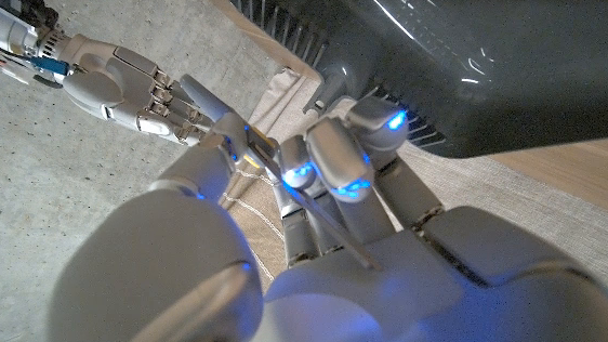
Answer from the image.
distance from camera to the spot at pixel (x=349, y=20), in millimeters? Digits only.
232
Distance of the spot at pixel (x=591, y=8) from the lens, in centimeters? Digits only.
14
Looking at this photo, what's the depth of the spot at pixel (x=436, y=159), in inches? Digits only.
19
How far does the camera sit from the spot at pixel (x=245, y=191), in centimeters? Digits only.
87
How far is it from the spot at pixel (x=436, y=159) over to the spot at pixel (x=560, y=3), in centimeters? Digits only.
38
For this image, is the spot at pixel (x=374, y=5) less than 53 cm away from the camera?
yes
